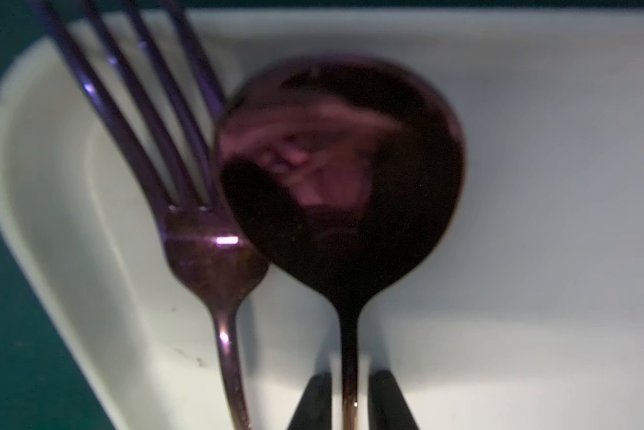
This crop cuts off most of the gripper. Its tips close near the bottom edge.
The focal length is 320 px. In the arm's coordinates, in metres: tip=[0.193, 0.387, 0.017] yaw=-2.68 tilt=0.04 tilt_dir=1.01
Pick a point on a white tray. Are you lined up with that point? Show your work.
White tray: at (588, 341)
Where the gripper would land: (358, 407)
Offset right in the picture ≈ 0.060 m
Offset up in the picture ≈ 0.022 m
Picture right, in the arm's axes = (cos(yaw), sin(yaw)) = (cos(-2.68), sin(-2.68)) = (-0.895, -0.445)
Picture up, in the arm's axes = (-sin(yaw), cos(yaw)) = (0.445, -0.895)
Move = offset right * picture right + offset up * picture up = 0.060 * (-0.895, -0.445) + 0.022 * (0.445, -0.895) = (-0.044, -0.046) m
New position = tip + move = (0.193, 0.387) + (-0.044, -0.046) = (0.149, 0.341) m
Length of the move = sqrt((-0.044)^2 + (-0.046)^2) = 0.064 m
Lined up (within 0.02 m)? 0.064 >= 0.02, so no
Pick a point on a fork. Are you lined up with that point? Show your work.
Fork: at (214, 259)
Where the gripper would land: (358, 407)
Offset right in the picture ≈ -0.031 m
Offset up in the picture ≈ 0.051 m
Picture right, in the arm's axes = (cos(yaw), sin(yaw)) = (cos(-2.68), sin(-2.68)) = (-0.895, -0.445)
Picture up, in the arm's axes = (-sin(yaw), cos(yaw)) = (0.445, -0.895)
Move = offset right * picture right + offset up * picture up = -0.031 * (-0.895, -0.445) + 0.051 * (0.445, -0.895) = (0.050, -0.032) m
New position = tip + move = (0.193, 0.387) + (0.050, -0.032) = (0.243, 0.355) m
Length of the move = sqrt(0.050^2 + (-0.032)^2) = 0.059 m
Lined up (within 0.02 m)? 0.059 >= 0.02, so no
